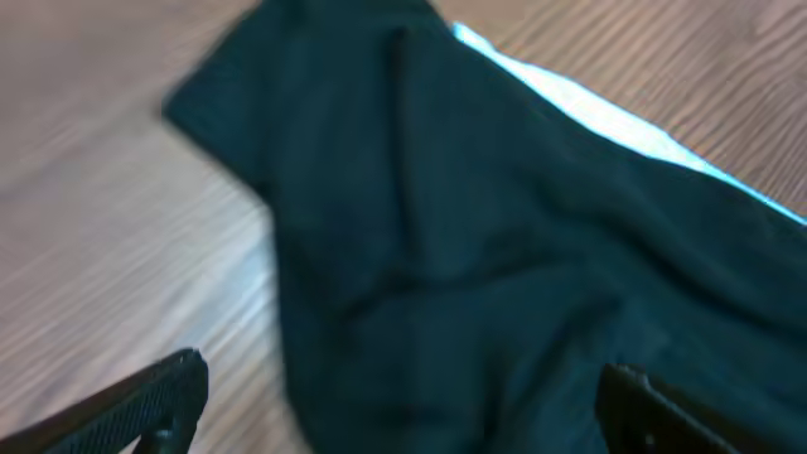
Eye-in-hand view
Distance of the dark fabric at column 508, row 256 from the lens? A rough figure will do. About 240 millimeters
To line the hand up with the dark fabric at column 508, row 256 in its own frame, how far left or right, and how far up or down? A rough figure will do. 61 millimeters right, 48 millimeters down
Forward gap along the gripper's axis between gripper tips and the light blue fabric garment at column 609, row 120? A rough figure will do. About 214 millimeters
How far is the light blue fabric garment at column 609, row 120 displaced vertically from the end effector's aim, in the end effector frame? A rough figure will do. 15 millimeters up
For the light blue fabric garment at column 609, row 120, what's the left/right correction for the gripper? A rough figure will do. 141 millimeters right
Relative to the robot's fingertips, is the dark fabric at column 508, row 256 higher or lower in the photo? Higher
